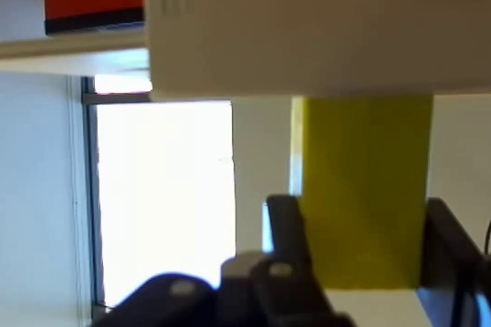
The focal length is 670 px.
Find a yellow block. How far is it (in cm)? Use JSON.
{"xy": [360, 136], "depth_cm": 15.2}
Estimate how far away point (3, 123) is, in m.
2.399
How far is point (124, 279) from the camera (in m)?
2.813
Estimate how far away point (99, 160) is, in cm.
276.7
